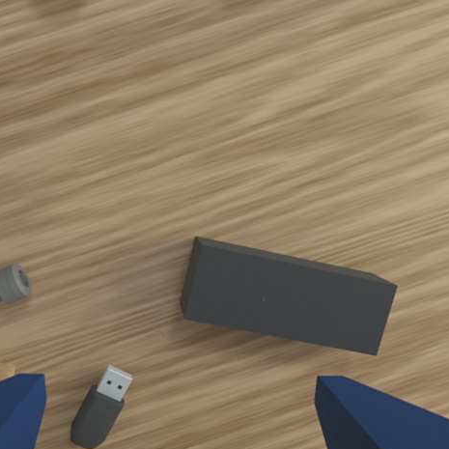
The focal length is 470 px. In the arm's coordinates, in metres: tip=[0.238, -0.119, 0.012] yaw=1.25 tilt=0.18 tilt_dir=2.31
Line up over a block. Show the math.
Block: pixel (286, 296)
Spot straight below the gripper: (157, 279)
Gap right in the image ≈ 0.052 m
Gap up in the image ≈ -0.003 m
Image right, in the arm's axes = (cos(yaw), sin(yaw)) = (cos(1.25), sin(1.25)) = (0.315, 0.949)
Image up, in the arm's axes = (-sin(yaw), cos(yaw)) = (-0.949, 0.315)
Move = gap right · image right + gap up · image up = 0.052 · (0.315, 0.949) + (-0.003) · (-0.949, 0.315) = (0.019, 0.048) m
Target = tip + move = (0.238, -0.119) + (0.019, 0.048) = (0.257, -0.071) m
Distance to move = √(0.019² + 0.048²) = 0.052 m
Lined up already (within 0.02 m)? 0.052 ≥ 0.02, so no
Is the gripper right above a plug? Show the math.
Plug: pixel (99, 408)
Spot straight below the gripper: (157, 279)
Gap right in the image ≈ -0.027 m
Gap up in the image ≈ -0.056 m
Image right, in the arm's axes = (cos(yaw), sin(yaw)) = (cos(1.25), sin(1.25)) = (0.315, 0.949)
Image up, in the arm's axes = (-sin(yaw), cos(yaw)) = (-0.949, 0.315)
Move = gap right · image right + gap up · image up = -0.027 · (0.315, 0.949) + (-0.056) · (-0.949, 0.315) = (0.045, -0.043) m
Target = tip + move = (0.238, -0.119) + (0.045, -0.043) = (0.283, -0.162) m
Distance to move = √(0.045² + (-0.043)²) = 0.062 m
Lined up (within 0.02 m)? 0.062 ≥ 0.02, so no
